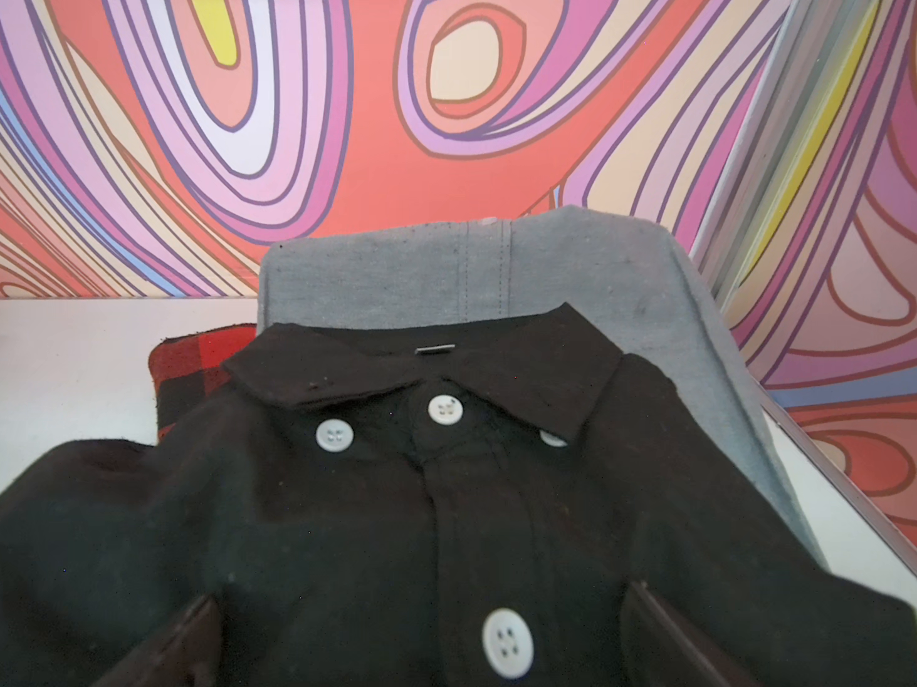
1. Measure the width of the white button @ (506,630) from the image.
1.1 centimetres
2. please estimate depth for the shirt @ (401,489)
12.5 centimetres
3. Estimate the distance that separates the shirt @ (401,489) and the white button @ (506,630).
4.5 centimetres
